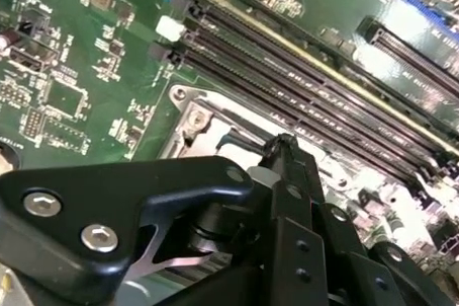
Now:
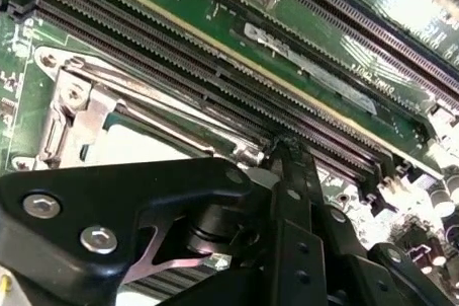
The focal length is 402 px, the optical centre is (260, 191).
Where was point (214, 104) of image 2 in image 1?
[305, 125]
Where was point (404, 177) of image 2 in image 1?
[446, 176]
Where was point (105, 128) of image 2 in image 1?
[218, 147]
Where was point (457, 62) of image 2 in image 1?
out of view
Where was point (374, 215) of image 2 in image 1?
[423, 208]
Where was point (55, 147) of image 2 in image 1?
hidden
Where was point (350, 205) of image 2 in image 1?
[398, 205]
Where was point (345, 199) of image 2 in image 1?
[394, 200]
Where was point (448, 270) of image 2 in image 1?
out of view
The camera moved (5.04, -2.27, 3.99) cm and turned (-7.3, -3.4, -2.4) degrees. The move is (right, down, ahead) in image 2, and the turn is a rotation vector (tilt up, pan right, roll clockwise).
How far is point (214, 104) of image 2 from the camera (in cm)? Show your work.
Same point in image 1: (305, 125)
Lens distortion: small
Corrected for the turn = (305, 125) rotated by (7.3, 3.4, 2.4) degrees = (335, 73)
Disparity in x = 335 - 214 = 121 px
Pixels from centre = 335 - 260 = 75 px
Depth = (focal length * move right - pixels from centre * move ahead) / disparity = (402 * 5.04 - 75 * 3.99) / 121 = (2026.08 - 299.25) / 121 = 1726.83 / 121 = 14.3 cm
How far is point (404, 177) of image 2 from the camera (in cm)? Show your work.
Same point in image 1: (446, 176)
Lens distortion: small
Corrected for the turn = (446, 176) rotated by (7.3, 3.4, 2.4) degrees = (480, 132)
Disparity in x = 480 - 404 = 76 px
Pixels from centre = 480 - 260 = 220 px
Depth = (focal length * move right - pixels from centre * move ahead) / disparity = (402 * 5.04 - 220 * 3.99) / 76 = (2026.08 - 877.8) / 76 = 1148.28 / 76 = 15.1 cm
